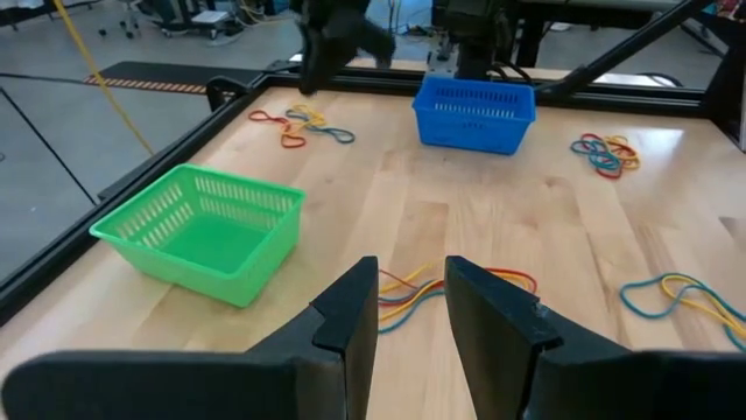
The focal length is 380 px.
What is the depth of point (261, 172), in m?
0.481
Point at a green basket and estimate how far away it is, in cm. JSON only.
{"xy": [203, 231], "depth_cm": 39.3}
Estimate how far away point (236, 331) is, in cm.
30.2
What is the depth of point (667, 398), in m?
0.036
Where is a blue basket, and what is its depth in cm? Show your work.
Position in the image: (472, 123)
Edge pixels: (416, 110), (532, 121)
Size in the image = sqrt((532 - 416)^2 + (121 - 110)^2) = 117 px
True size ≈ 14.2 cm
Distance from the camera = focal length * true size / size in the image = 380 * 14.2 / 117 = 46.1 cm
